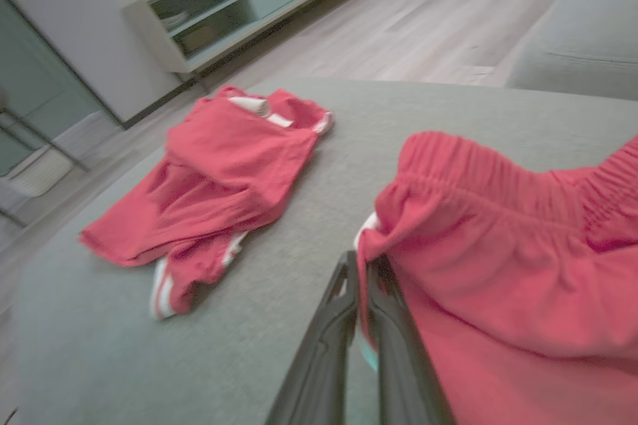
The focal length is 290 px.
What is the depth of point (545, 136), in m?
0.19
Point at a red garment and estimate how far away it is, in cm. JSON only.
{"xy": [210, 195], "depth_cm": 21.7}
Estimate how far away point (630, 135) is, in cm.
16.9
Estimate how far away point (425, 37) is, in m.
1.30
